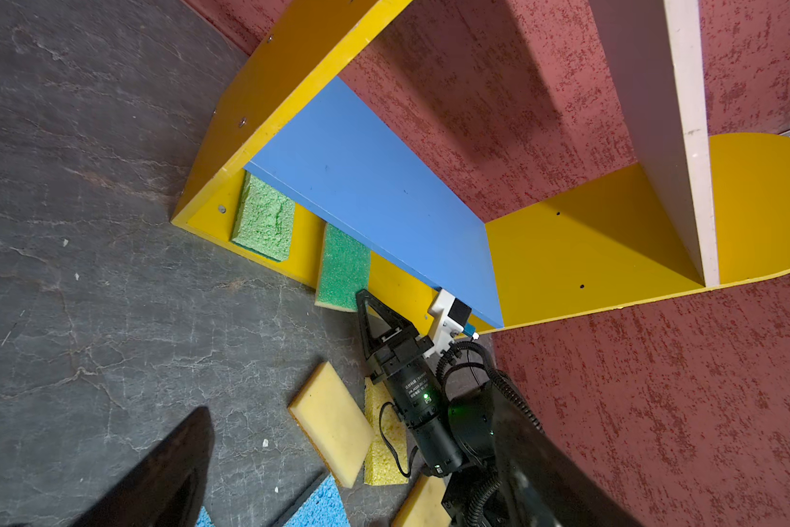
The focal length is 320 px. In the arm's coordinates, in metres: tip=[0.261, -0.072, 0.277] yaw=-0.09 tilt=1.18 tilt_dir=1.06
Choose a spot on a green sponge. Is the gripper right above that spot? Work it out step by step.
Green sponge: pixel (262, 232)
Spot straight below the gripper: (106, 440)
Offset right in the picture ~ 0.087 m
Offset up in the picture ~ 0.203 m
Picture right, in the arm's axes = (cos(yaw), sin(yaw)) = (cos(-0.09), sin(-0.09)) = (0.996, -0.090)
Picture up, in the arm's axes = (-sin(yaw), cos(yaw)) = (0.090, 0.996)
Move = offset right * picture right + offset up * picture up = 0.087 * (0.996, -0.090) + 0.203 * (0.090, 0.996) = (0.105, 0.194) m
New position = tip + move = (0.261, -0.072) + (0.105, 0.194) = (0.366, 0.122) m
Length of the move = sqrt(0.105**2 + 0.194**2) = 0.221 m
Lined up (within 0.02 m)? 0.221 >= 0.02, so no
